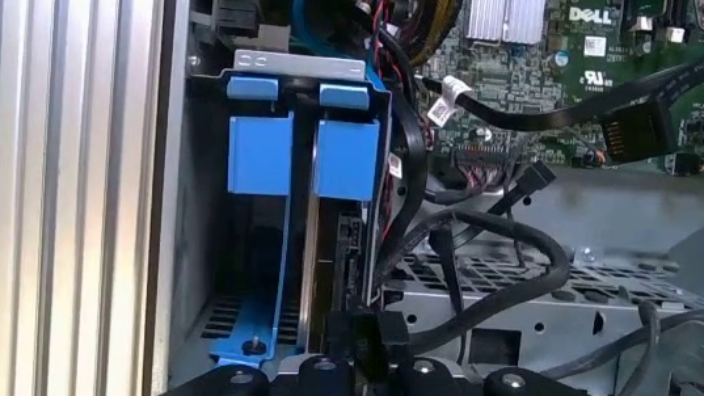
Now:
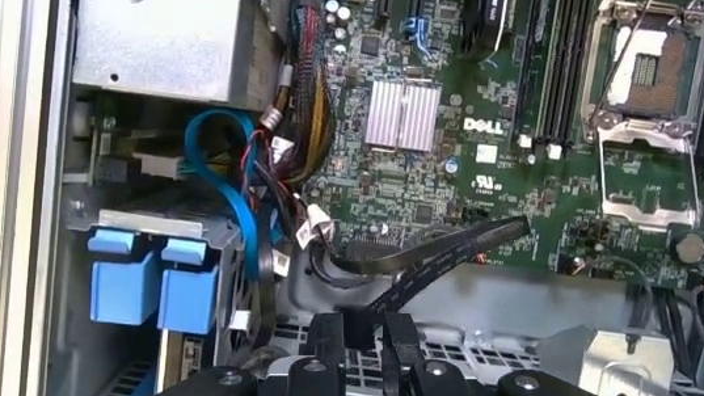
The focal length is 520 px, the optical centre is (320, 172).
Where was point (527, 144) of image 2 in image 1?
[648, 27]
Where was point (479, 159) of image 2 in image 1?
[587, 52]
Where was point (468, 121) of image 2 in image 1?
[574, 10]
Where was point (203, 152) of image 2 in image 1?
[310, 28]
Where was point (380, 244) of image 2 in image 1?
[485, 152]
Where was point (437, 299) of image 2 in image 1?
[544, 213]
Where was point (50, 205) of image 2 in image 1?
[183, 38]
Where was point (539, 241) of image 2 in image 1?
hidden
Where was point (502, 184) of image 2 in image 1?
[613, 79]
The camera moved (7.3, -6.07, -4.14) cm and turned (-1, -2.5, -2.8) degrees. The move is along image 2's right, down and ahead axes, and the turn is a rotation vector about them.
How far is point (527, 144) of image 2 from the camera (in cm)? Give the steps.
In image 1: (648, 27)
Lens distortion: small
Without the rotation = (648, 27) rotated by (1, 2.5, 2.8) degrees = (690, 30)
Disparity in x = 690 - 527 = 163 px
Pixels from centre = 690 - 320 = 370 px
Depth = (focal length * move right - pixels from centre * move ahead) / disparity = (520 * 7.3 - 370 * (-4.14)) / 163 = (3796 - (-1531.8)) / 163 = 5327.8 / 163 = 32.7 cm
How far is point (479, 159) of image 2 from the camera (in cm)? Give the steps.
In image 1: (587, 52)
Lens distortion: small
Without the rotation = (587, 52) rotated by (1, 2.5, 2.8) degrees = (623, 54)
Disparity in x = 623 - 479 = 144 px
Pixels from centre = 623 - 320 = 303 px
Depth = (focal length * move right - pixels from centre * move ahead) / disparity = (520 * 7.3 - 303 * (-4.14)) / 144 = (3796 - (-1254.42)) / 144 = 5050.42 / 144 = 35.1 cm
